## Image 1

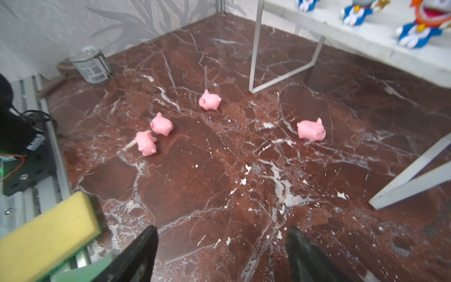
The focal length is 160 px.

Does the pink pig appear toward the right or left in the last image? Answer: right
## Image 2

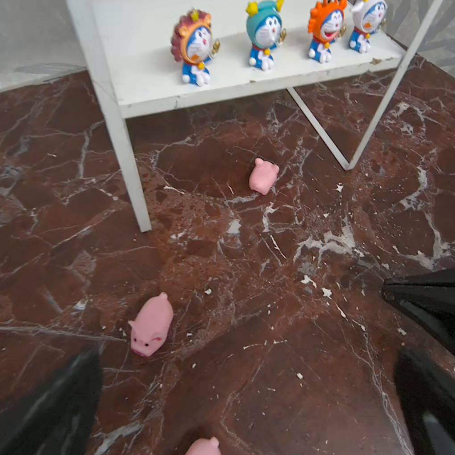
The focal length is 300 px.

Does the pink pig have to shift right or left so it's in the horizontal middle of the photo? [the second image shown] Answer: right
